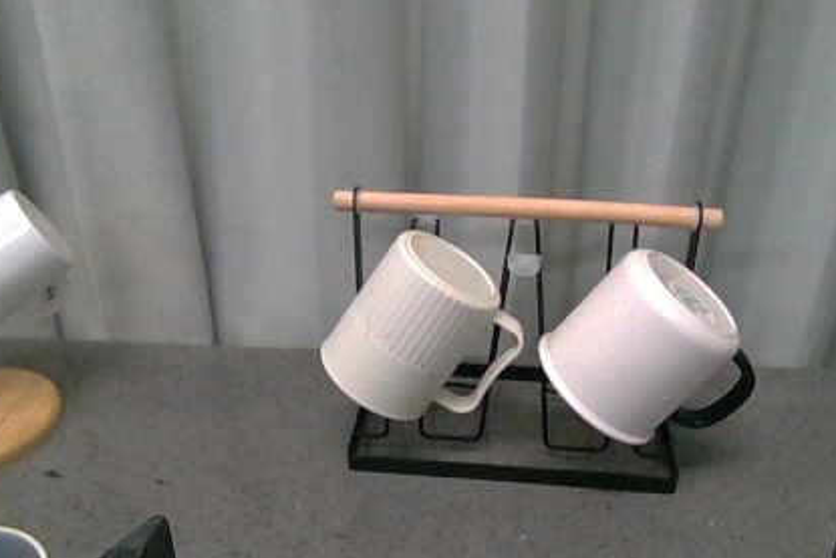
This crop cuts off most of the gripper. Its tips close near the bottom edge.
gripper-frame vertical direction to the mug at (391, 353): down
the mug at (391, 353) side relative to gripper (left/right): left
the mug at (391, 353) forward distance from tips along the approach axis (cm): 34.7
